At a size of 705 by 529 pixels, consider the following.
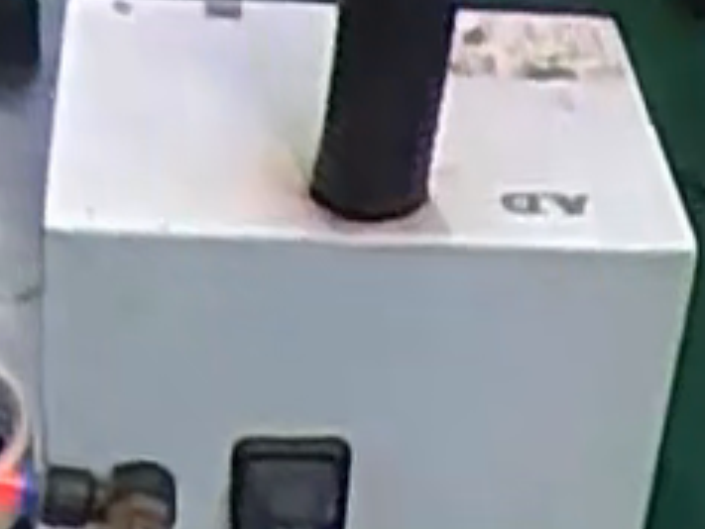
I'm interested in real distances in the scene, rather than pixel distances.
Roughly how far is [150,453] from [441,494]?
74 millimetres

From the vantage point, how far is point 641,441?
502 millimetres

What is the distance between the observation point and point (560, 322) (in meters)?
0.484

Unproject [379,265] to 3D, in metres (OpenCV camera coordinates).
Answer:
(0.006, 0.000, 0.477)

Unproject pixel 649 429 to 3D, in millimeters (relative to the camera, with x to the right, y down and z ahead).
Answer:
(74, 41, 499)

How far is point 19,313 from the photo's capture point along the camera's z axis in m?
0.658

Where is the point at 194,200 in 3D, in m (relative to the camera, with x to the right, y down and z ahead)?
(-0.038, -0.015, 0.492)

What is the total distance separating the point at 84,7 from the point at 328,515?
0.536ft

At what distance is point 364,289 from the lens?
0.482 m

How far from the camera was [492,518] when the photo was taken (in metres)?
0.520

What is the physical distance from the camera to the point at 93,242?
479mm

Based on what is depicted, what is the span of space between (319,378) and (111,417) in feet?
0.175

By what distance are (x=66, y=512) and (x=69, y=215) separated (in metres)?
0.080

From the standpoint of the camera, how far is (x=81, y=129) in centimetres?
51.7

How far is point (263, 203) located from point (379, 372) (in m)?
0.050

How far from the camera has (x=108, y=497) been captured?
508 mm

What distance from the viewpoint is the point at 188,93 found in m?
0.557
